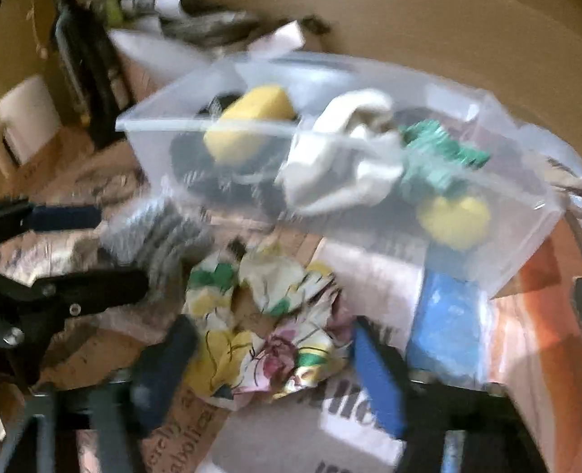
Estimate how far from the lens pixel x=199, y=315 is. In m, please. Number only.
0.11
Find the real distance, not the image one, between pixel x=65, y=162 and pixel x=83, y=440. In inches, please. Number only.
14
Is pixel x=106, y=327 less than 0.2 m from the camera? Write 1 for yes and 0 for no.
1
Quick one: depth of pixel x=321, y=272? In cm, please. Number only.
13
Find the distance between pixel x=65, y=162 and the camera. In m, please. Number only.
0.28
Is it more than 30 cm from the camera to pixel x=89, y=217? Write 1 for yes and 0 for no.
0
